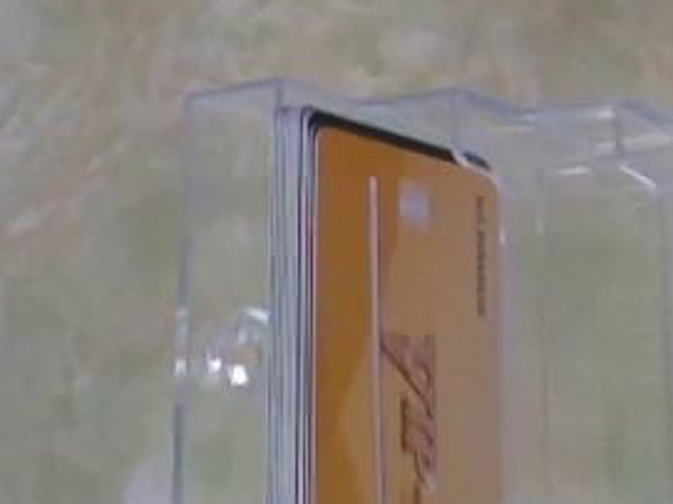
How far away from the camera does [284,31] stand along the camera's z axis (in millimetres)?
307

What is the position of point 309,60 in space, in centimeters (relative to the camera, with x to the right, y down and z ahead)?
(-0.8, -5.9, 30.0)

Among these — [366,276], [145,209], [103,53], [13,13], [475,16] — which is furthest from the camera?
[13,13]

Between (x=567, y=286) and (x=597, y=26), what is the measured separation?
6.8 centimetres

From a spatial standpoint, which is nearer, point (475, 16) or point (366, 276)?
point (366, 276)

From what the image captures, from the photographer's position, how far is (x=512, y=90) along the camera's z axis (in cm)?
25.9

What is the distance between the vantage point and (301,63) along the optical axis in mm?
301

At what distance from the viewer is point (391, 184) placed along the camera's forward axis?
182mm

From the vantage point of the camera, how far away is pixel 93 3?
36.2 centimetres

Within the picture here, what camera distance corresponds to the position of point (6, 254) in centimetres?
37.2

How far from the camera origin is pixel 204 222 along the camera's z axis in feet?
1.035

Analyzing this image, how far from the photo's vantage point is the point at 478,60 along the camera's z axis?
266mm

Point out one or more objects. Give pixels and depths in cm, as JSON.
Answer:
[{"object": "yellow card", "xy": [433, 356], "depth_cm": 18.5}]

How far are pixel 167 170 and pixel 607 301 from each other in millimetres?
159

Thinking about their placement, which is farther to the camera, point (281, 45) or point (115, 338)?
point (115, 338)

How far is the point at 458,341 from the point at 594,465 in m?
0.068

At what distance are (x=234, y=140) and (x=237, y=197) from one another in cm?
1.9

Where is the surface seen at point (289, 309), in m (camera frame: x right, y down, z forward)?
(-0.008, 0.010, 0.168)
